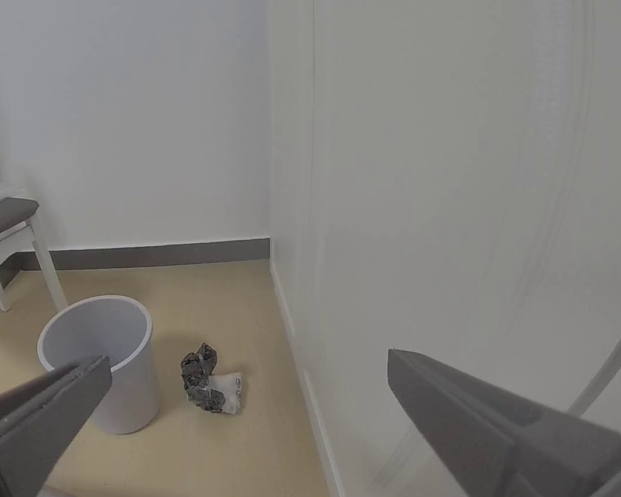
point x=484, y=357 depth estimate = 16.8 cm.
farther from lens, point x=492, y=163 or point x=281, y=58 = Point x=281, y=58.
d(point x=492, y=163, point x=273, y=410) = 67.2 cm.
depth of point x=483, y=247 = 16.5 cm.
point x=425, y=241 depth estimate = 21.6 cm.
